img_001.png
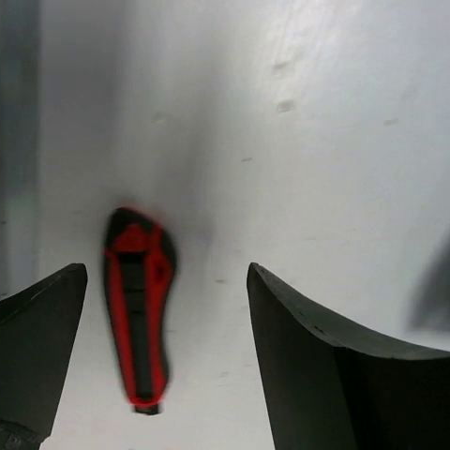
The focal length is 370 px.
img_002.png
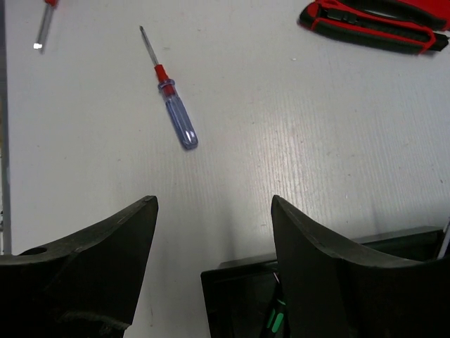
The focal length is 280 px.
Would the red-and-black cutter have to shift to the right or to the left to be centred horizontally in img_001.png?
Right.

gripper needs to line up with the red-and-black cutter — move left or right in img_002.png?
Right.

